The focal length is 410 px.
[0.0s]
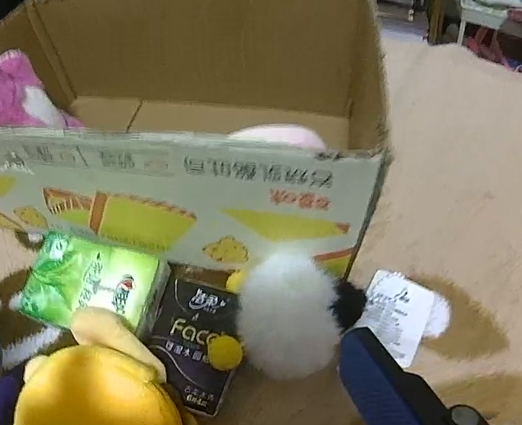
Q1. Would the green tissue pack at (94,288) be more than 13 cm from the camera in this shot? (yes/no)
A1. Yes

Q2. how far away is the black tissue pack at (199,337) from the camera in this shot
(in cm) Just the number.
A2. 19.3

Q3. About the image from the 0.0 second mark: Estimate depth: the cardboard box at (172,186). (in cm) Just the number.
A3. 16.7

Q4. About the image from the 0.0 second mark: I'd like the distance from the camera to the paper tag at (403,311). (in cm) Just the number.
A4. 21.4

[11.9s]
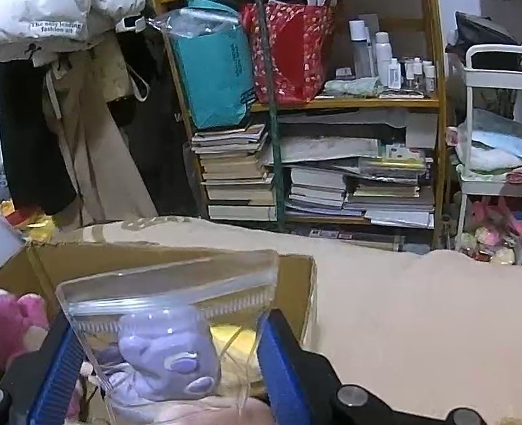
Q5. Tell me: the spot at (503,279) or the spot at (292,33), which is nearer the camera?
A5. spot at (503,279)

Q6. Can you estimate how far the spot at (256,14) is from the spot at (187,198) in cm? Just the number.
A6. 58.6

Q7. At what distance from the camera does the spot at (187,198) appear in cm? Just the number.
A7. 122.2

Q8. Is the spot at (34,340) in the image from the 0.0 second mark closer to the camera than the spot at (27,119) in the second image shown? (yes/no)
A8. Yes

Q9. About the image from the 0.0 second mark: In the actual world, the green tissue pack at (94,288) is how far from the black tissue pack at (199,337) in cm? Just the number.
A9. 6.1

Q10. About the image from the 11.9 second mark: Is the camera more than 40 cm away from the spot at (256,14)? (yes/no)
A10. Yes

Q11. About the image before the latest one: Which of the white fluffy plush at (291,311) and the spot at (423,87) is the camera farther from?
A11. spot at (423,87)

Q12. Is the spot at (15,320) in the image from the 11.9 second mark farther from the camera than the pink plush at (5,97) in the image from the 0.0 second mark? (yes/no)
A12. Yes

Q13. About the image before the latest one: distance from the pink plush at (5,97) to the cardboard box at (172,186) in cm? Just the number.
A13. 13.0

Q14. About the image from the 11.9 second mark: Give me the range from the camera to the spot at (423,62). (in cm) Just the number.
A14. 93.9

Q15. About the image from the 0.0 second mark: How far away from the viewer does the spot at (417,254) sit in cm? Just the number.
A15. 23.7

